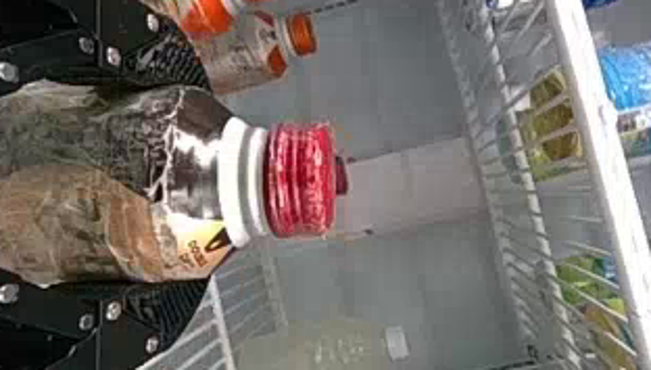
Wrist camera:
Prompt: Report the depth value at point column 585, row 101. Measure in inches.
Response: 7.7 inches

Prompt: Report the depth value at point column 305, row 162. Measure in inches.
Response: 5.9 inches

Prompt: Report the depth value at point column 499, row 86. Measure in inches.
Response: 14.0 inches

Prompt: Report the depth value at point column 230, row 222. Measure in inches.
Response: 5.9 inches

Prompt: Report the depth value at point column 113, row 1. Measure in inches.
Response: 5.3 inches

Prompt: Report the depth value at point column 220, row 354. Measure in inches.
Response: 16.6 inches

Prompt: dist point column 585, row 101 to point column 305, row 162? Measure in inches.
Response: 5.4 inches

